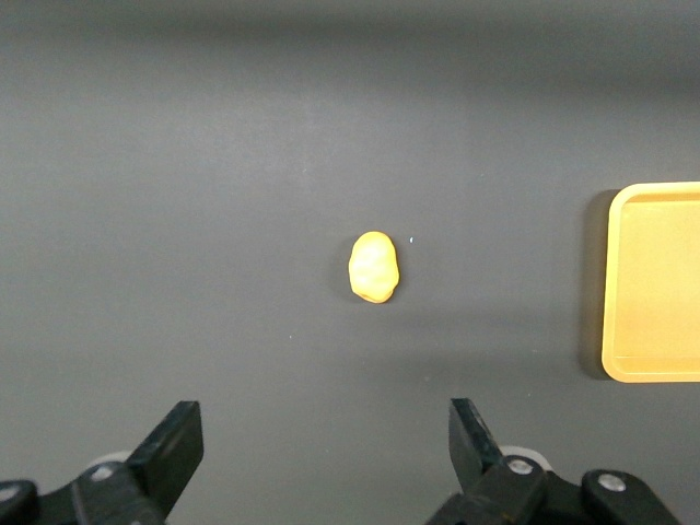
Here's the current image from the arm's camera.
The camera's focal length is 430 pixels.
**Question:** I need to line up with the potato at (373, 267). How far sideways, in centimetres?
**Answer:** Right: 3.5 cm.

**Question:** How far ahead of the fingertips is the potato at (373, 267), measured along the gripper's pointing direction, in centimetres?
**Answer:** 37.6 cm.

